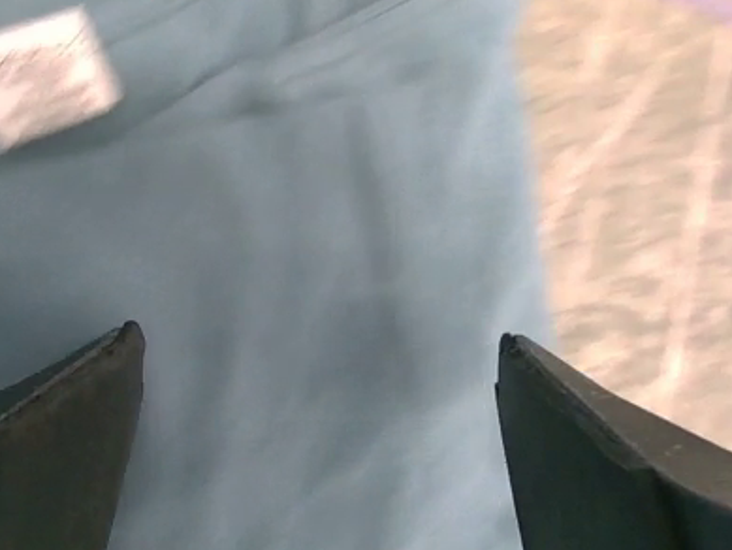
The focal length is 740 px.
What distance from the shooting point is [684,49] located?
312mm

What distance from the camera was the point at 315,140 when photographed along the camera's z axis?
0.196 m

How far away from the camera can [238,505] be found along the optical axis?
187 millimetres

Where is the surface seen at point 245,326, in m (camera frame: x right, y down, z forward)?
(-0.030, 0.013, 0.185)

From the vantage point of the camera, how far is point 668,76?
0.305 metres

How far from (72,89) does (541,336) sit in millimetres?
174

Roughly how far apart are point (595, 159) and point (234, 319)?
0.523 feet

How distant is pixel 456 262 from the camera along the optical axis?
23.2 cm

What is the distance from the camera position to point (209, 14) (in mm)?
174

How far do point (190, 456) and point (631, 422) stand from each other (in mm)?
114

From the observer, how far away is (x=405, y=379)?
8.70 inches

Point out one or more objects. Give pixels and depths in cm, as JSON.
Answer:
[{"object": "white neck label", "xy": [34, 80], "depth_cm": 15.0}]

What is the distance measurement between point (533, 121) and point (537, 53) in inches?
0.92

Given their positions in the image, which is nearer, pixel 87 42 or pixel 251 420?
pixel 87 42

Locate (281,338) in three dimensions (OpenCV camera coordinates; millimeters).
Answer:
(-22, 16, 192)

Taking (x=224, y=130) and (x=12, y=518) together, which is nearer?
(x=12, y=518)

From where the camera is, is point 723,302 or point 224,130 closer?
point 224,130

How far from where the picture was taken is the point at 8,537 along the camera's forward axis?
0.302ft
